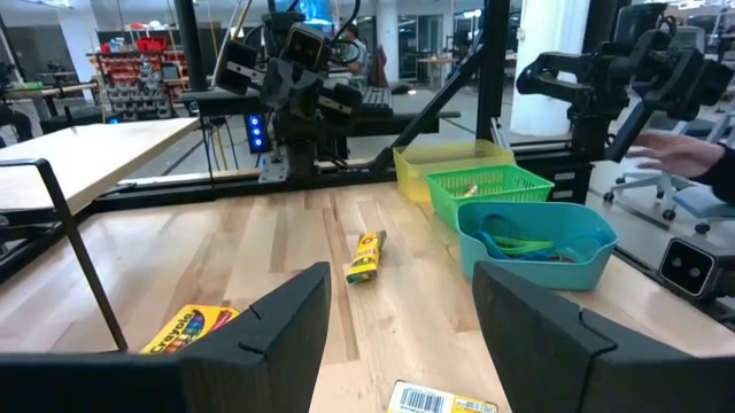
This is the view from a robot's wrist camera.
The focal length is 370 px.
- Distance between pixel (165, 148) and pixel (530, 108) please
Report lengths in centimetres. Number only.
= 398.9
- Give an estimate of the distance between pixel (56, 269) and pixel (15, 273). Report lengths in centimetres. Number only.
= 4.5
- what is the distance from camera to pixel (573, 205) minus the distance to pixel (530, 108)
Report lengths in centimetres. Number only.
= -340.6
